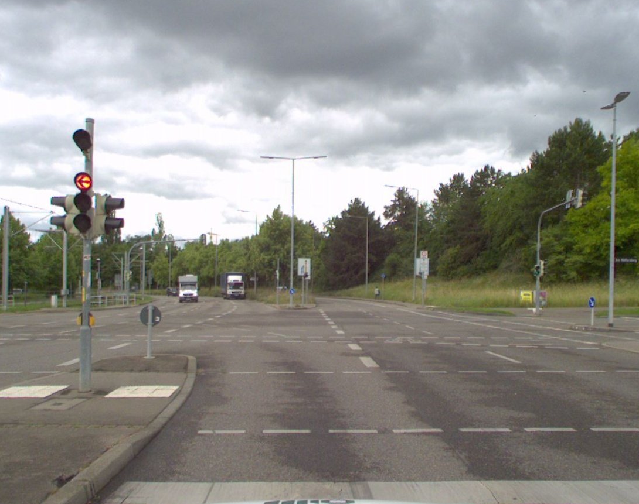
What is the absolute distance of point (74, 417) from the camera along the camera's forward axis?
638cm

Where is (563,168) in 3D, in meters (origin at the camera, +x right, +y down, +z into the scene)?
(22.06, -7.40, 53.18)

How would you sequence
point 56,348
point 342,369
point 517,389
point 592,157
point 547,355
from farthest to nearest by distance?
point 592,157
point 56,348
point 547,355
point 342,369
point 517,389

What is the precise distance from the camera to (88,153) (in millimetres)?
8032

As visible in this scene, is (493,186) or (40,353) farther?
(493,186)

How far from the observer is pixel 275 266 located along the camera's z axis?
200ft

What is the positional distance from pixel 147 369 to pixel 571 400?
274 inches

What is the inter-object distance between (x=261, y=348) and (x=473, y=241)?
2471 inches

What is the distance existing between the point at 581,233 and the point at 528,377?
1771 inches

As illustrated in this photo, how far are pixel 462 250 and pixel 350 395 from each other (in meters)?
64.9

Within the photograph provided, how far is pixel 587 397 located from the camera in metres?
7.74

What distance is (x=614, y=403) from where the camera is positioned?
288 inches

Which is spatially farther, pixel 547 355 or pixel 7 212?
pixel 7 212

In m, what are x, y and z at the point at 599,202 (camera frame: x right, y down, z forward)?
(23.13, -3.95, 48.41)

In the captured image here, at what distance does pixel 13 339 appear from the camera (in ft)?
55.9

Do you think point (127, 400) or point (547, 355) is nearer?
point (127, 400)

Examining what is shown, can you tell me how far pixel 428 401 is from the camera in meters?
7.47

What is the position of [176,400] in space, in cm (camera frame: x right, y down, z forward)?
(-190, 195, 733)

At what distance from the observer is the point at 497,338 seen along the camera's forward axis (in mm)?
16728

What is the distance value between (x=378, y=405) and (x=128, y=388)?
12.3 feet

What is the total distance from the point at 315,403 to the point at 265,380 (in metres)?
1.83

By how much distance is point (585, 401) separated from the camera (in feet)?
24.5

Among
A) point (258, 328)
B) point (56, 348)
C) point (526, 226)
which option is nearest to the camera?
point (56, 348)
